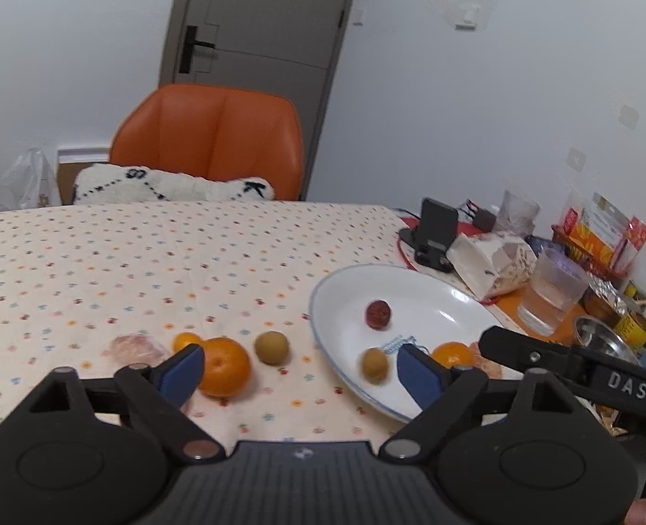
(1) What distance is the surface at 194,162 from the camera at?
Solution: about 77.5 centimetres
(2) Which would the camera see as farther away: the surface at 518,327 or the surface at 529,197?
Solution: the surface at 529,197
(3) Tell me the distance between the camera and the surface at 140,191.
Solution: about 64.7 centimetres
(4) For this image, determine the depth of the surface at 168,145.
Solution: about 74.1 centimetres
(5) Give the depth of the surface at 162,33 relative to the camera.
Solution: about 117.5 centimetres
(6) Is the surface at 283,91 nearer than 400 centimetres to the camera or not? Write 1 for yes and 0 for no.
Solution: 1
